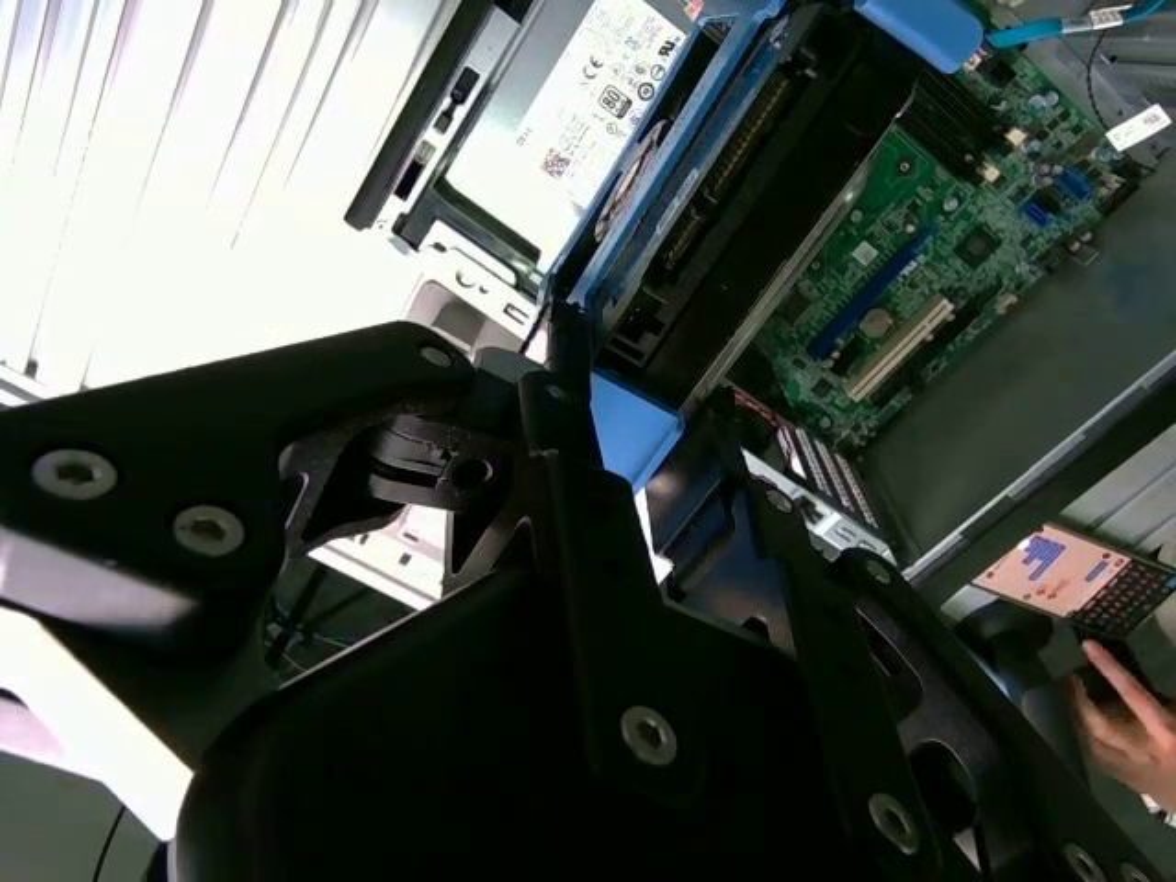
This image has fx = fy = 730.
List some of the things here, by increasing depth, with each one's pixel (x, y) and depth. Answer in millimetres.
- blue drive bracket: [743, 63], 139 mm
- blue drive bracket: [636, 432], 152 mm
- green motherboard: [928, 258], 462 mm

